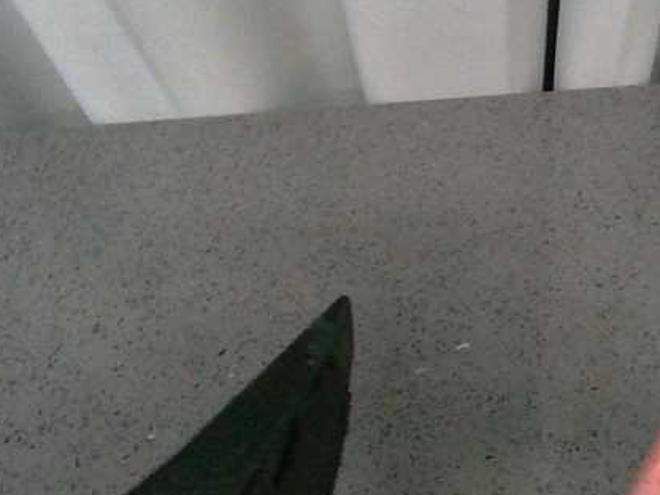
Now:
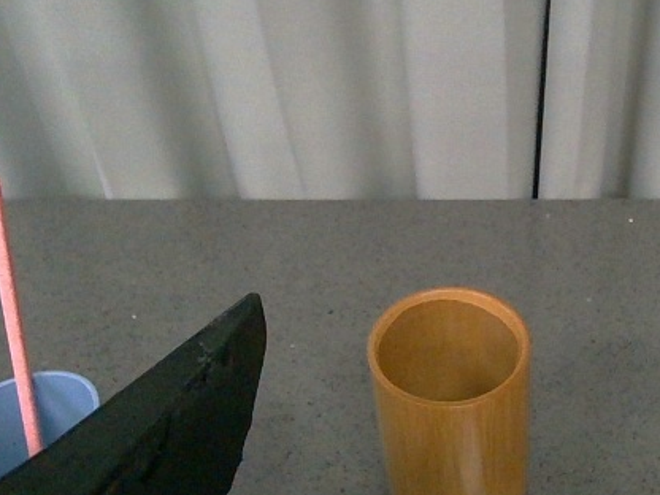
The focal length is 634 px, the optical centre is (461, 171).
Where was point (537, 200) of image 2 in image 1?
[553, 92]
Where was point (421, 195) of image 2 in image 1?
[369, 100]
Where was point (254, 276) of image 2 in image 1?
[93, 288]
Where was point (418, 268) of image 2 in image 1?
[371, 248]
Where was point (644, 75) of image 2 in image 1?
out of view
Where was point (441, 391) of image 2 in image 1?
out of view
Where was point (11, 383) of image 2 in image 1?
out of view
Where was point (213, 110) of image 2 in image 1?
out of view
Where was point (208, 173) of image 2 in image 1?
[28, 92]
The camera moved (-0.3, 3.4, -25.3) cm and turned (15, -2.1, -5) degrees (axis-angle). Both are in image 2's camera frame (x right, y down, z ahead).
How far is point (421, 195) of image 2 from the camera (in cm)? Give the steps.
In image 1: (369, 100)
Lens distortion: small
Corrected for the turn = (369, 100) rotated by (-15, 2.1, 5) degrees = (392, 260)
Parallax in y = 260 - 195 = 65 px
Pixels from centre = 260 - 171 = 89 px
Depth = (focal length · move down - pixels from centre · move ahead) / parallax = (634 · 3.4 - 89 · (-25.3)) / 65 = (2155.6 - (-2251.7)) / 65 = 4407.3 / 65 = 67.8 cm
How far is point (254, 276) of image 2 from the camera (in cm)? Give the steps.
In image 1: (93, 288)
Lens distortion: small
Corrected for the turn = (93, 288) rotated by (-15, 2.1, 5) degrees = (79, 433)
Parallax in x = 79 - 254 = -175 px
Pixels from centre = 79 - 461 = -382 px
Depth = (focal length · move right - pixels from centre · move ahead) / parallax = (634 · (-0.3) - (-382) · (-25.3)) / (-175) = (-190.2 - 9664.6) / (-175) = -9854.8 / (-175) = 56.3 cm
